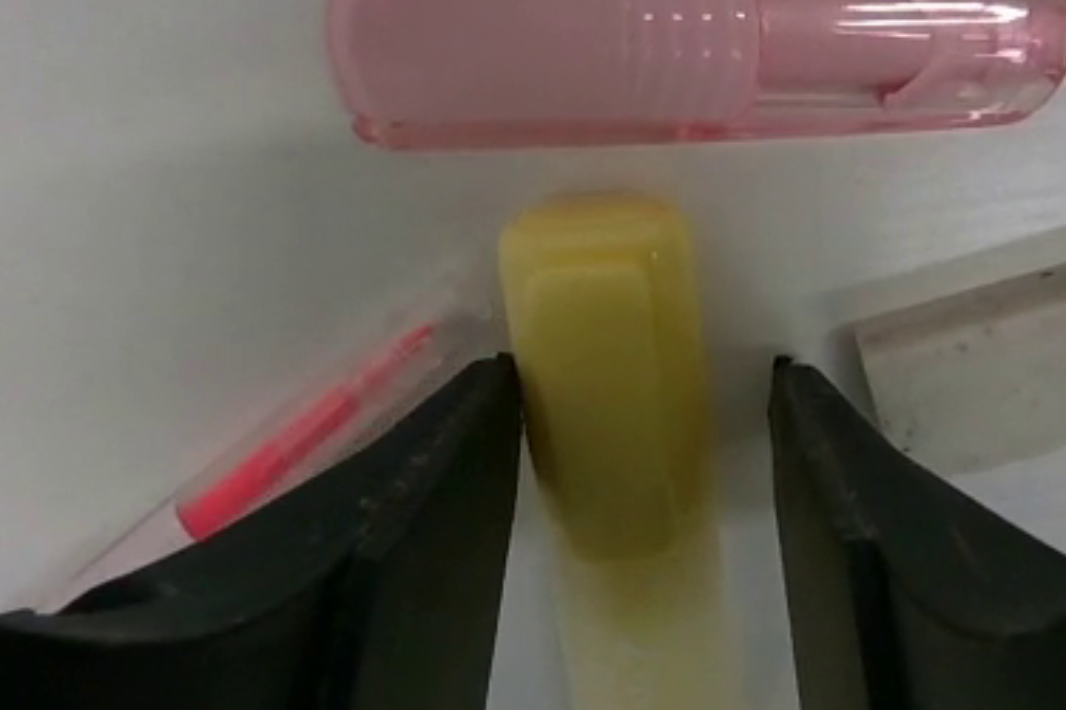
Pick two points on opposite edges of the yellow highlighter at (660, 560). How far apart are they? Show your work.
Real size ≈ 2.1 cm
Edge pixels: (559, 573), (717, 554)
Apparent size = sqrt((717 - 559)^2 + (573 - 554)^2) = 159 px
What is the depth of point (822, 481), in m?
0.100
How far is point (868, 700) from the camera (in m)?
0.071
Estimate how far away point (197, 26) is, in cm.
13.5
